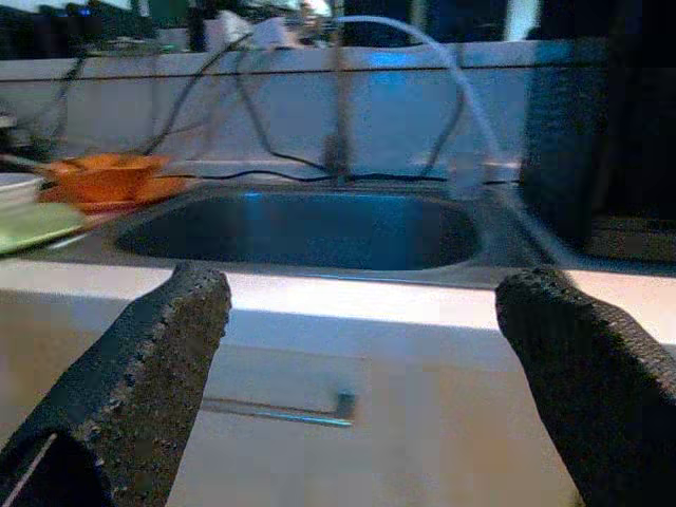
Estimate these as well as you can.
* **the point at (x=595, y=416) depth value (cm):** 7.2
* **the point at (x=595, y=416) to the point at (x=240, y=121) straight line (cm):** 82.1
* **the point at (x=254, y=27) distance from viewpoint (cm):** 73.3
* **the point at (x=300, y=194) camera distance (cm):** 73.9
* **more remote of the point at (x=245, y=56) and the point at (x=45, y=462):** point at (x=245, y=56)
